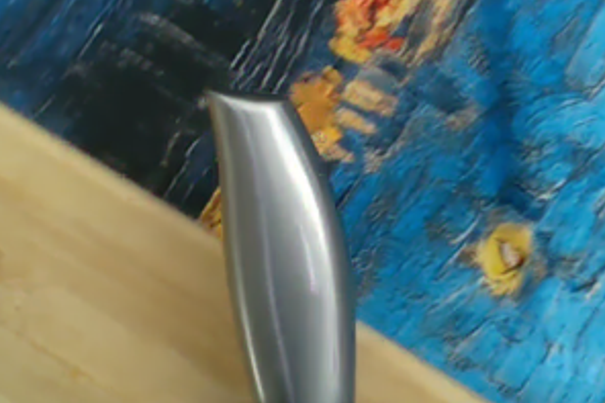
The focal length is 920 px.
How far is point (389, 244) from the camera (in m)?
0.305
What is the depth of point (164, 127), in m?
0.304
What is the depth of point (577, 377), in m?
0.306
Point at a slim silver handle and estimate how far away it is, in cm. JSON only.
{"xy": [285, 244], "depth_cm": 16.4}
